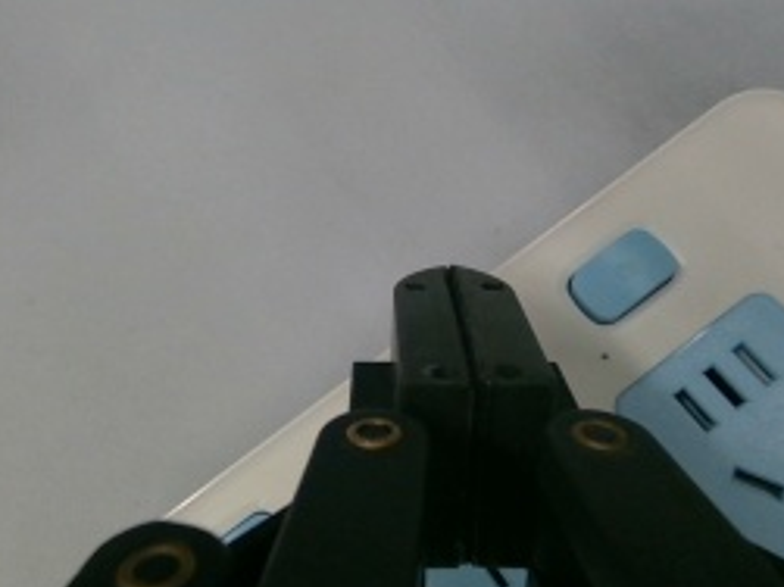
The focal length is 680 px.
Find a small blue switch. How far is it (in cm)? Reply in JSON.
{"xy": [620, 273], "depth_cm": 12.3}
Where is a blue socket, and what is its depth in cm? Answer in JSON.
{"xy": [773, 419], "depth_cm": 11.0}
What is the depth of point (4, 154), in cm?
20.1
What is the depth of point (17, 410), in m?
0.172
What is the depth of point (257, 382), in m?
0.161
